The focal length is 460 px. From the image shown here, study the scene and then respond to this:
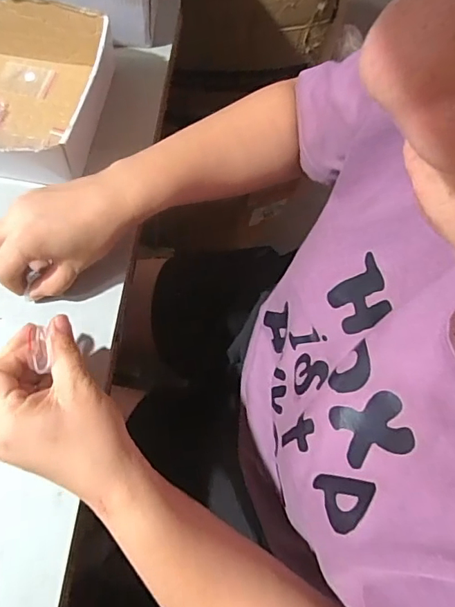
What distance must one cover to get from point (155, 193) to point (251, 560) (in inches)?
10.04

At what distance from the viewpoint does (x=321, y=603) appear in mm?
342

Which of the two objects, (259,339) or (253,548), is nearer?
(253,548)

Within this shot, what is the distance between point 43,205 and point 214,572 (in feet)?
0.840

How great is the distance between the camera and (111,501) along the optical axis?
0.282 m

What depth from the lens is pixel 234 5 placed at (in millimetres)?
574

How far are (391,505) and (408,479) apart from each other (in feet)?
0.050

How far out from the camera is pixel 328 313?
328mm

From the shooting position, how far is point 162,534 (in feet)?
0.939

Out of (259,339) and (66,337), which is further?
(259,339)

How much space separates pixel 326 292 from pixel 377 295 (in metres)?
0.038

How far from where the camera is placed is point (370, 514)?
0.261 m

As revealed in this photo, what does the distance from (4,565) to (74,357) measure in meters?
0.152

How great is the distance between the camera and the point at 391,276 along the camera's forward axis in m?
0.289

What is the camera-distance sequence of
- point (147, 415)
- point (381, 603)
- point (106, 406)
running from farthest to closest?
point (147, 415) → point (106, 406) → point (381, 603)

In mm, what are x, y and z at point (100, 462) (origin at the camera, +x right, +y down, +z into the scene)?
(-79, 91, 279)

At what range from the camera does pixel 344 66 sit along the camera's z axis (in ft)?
1.110

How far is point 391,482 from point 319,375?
3.23 inches

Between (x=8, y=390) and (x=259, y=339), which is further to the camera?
(x=259, y=339)

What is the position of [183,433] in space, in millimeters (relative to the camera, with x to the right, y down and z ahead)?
(-61, 147, 572)

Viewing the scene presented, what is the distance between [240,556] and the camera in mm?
321

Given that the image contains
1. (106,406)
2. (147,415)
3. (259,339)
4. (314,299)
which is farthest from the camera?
(147,415)

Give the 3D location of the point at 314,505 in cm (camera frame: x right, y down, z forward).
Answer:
(4.4, 11.1, 29.5)
